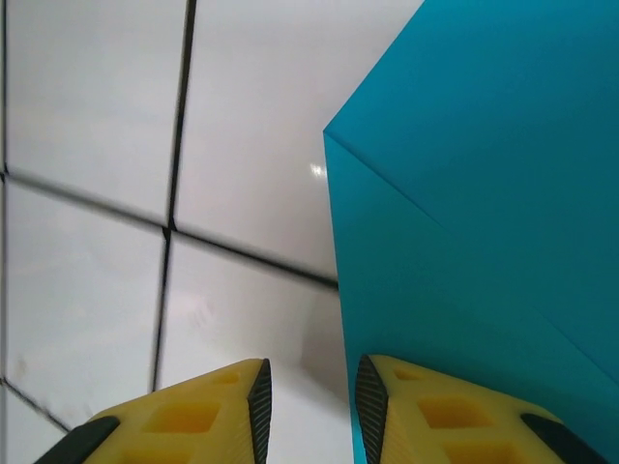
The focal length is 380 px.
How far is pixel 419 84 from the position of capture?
7.8 centimetres

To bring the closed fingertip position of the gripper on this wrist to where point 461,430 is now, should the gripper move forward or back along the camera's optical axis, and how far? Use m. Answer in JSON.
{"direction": "back", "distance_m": 0.034}

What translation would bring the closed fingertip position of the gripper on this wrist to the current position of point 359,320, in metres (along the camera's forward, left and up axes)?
(-0.004, -0.010, 0.015)

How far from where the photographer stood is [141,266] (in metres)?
0.127

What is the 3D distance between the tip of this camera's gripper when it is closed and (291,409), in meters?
0.019

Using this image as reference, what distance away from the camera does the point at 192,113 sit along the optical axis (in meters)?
0.110

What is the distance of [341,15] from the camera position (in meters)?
0.086

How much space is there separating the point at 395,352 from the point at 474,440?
0.030m

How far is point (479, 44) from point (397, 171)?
2.8 centimetres

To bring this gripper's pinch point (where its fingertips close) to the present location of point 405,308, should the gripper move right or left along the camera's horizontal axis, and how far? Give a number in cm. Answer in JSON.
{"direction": "right", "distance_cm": 1.9}

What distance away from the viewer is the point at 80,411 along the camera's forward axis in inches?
6.08

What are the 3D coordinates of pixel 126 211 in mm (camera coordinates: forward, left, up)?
(128, 62, 8)

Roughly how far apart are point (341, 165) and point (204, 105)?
0.153ft

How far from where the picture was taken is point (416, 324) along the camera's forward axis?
83 millimetres

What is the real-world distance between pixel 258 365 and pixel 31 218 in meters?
0.131

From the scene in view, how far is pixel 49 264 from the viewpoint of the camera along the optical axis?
154 millimetres

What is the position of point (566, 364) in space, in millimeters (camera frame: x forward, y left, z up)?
(70, -47, -24)

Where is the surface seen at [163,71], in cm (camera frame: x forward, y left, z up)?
(11.3, 4.3, 4.9)

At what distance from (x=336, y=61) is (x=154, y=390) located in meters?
0.119

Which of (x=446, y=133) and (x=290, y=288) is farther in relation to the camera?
(x=290, y=288)

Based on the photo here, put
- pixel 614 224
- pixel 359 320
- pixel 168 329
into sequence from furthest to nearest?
pixel 168 329
pixel 359 320
pixel 614 224

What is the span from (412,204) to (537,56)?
0.113 feet

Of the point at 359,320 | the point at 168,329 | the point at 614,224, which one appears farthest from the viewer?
the point at 168,329

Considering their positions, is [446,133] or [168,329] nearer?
[446,133]

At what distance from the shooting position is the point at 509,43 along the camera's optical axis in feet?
0.229

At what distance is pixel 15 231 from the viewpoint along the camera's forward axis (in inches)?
6.43
